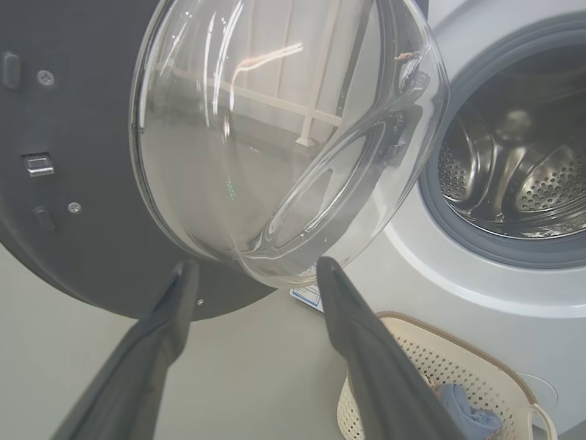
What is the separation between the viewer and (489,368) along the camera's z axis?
1.730 feet

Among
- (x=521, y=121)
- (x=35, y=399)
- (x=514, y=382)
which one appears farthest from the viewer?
(x=521, y=121)

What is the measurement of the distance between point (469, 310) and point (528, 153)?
1.233 feet

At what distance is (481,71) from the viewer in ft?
1.25

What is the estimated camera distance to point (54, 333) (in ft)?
1.57

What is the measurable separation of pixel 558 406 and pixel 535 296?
217 mm

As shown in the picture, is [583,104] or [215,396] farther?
[583,104]

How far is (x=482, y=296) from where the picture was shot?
513 mm

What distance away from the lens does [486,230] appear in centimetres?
48.8

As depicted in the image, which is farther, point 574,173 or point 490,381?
point 574,173

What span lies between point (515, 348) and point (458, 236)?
0.693ft

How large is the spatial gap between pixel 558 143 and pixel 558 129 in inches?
1.13

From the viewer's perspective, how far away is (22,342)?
452mm

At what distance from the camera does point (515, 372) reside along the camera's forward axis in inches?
20.90

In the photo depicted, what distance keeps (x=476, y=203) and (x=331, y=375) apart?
0.50 m

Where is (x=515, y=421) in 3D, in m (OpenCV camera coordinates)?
(0.343, 0.312, 0.481)

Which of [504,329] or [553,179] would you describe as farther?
[553,179]

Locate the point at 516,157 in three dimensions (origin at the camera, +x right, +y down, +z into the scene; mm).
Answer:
(473, -132, 665)

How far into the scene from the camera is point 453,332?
1.803 feet

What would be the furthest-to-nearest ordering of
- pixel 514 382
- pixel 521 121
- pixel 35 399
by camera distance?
pixel 521 121, pixel 514 382, pixel 35 399

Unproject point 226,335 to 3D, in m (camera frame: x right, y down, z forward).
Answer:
(-0.129, 0.227, 0.582)

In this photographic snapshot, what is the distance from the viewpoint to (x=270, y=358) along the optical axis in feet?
1.86

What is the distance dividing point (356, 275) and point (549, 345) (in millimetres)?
305
